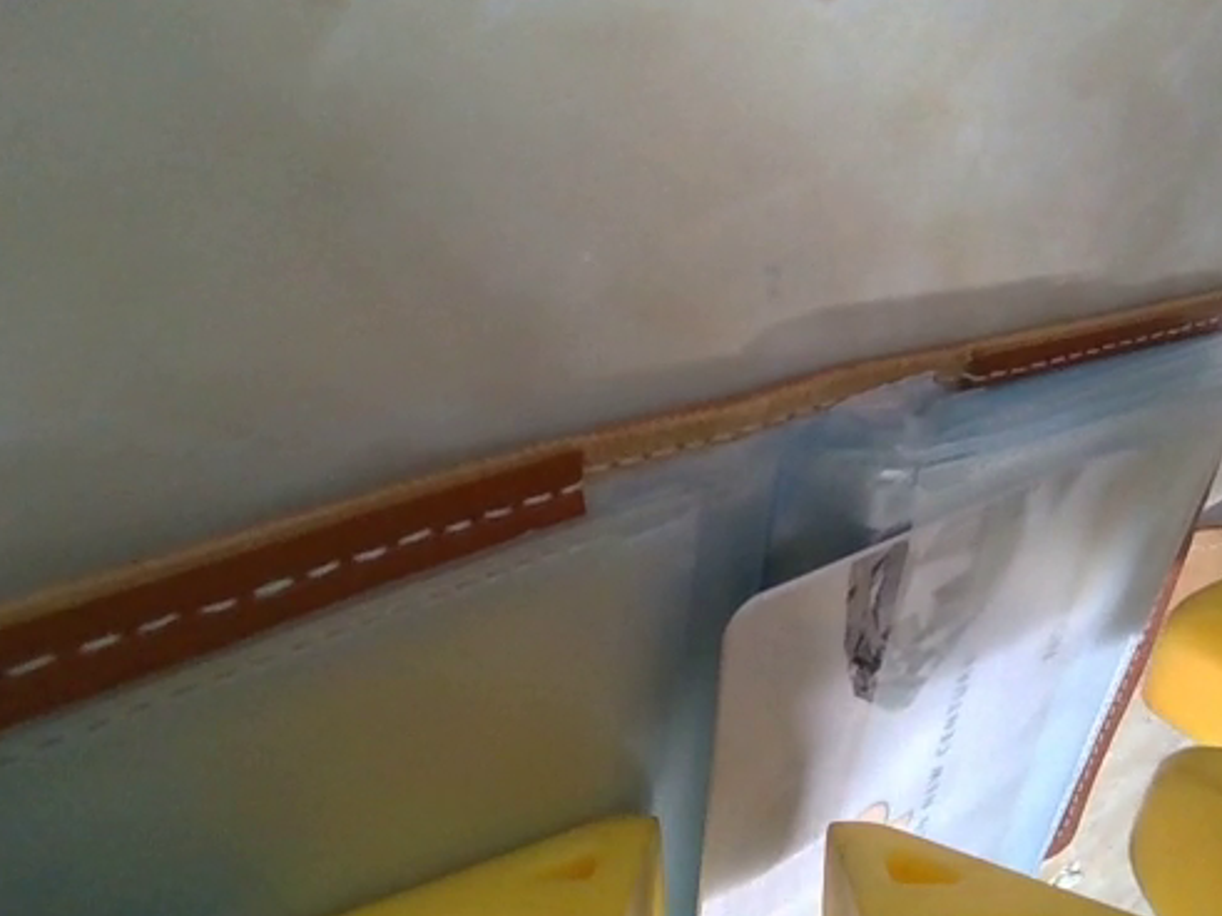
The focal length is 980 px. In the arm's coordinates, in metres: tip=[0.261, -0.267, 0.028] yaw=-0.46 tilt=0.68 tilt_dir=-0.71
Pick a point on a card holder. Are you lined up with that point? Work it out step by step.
Card holder: at (237, 738)
Where the gripper would land, going straight down: (743, 863)
Offset right in the picture ≈ -0.036 m
Offset up in the picture ≈ 0.029 m
Picture right, in the arm's axes = (cos(yaw), sin(yaw)) = (cos(-0.46), sin(-0.46)) = (0.896, -0.444)
Picture up, in the arm's axes = (-sin(yaw), cos(yaw)) = (0.444, 0.896)
Move = offset right × picture right + offset up × picture up = -0.036 × (0.896, -0.444) + 0.029 × (0.444, 0.896) = (-0.019, 0.042) m
New position = tip + move = (0.261, -0.267) + (-0.019, 0.042) = (0.242, -0.225) m
Length of the move = √((-0.019)² + 0.042²) = 0.046 m
Lined up (within 0.02 m)? 0.046 ≥ 0.02, so no
